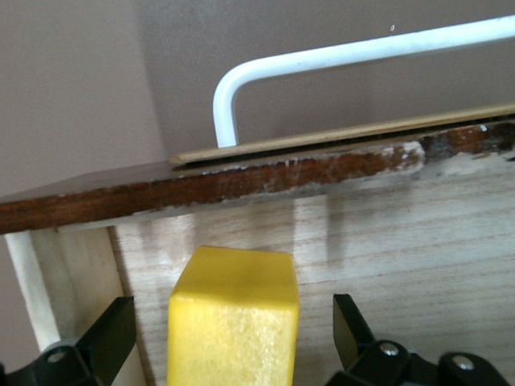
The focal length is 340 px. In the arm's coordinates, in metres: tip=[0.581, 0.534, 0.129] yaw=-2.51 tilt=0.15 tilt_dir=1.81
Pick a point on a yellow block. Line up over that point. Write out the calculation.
Yellow block: at (233, 320)
Where the gripper would land: (234, 301)
Offset right in the picture ≈ 0.005 m
Offset up in the picture ≈ 0.021 m (measured parallel to the ground, though from here the point appears below the landing spot)
Picture right, in the arm's axes = (cos(yaw), sin(yaw)) = (cos(-2.51), sin(-2.51)) = (-0.807, -0.590)
Picture up, in the arm's axes = (-sin(yaw), cos(yaw)) = (0.590, -0.807)
Move = offset right × picture right + offset up × picture up = 0.005 × (-0.807, -0.590) + 0.021 × (0.590, -0.807) = (0.008, -0.020) m
New position = tip + move = (0.581, 0.534) + (0.008, -0.020) = (0.589, 0.514) m
Distance to move = √(0.008² + (-0.020)²) = 0.022 m
Lined up before the move (within 0.02 m)? 0.022 ≥ 0.02, so no
